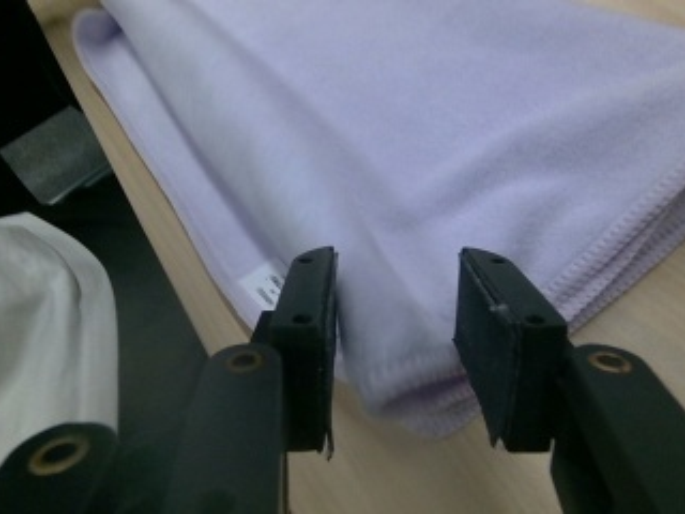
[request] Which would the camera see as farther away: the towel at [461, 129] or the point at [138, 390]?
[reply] the point at [138, 390]
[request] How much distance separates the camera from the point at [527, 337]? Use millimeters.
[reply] around 71mm
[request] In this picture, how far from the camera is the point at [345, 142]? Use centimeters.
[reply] around 21.2cm
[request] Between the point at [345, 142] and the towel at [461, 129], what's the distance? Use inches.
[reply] around 2.0in
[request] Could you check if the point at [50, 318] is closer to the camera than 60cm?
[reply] yes
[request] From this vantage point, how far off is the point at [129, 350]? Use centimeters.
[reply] around 26.4cm
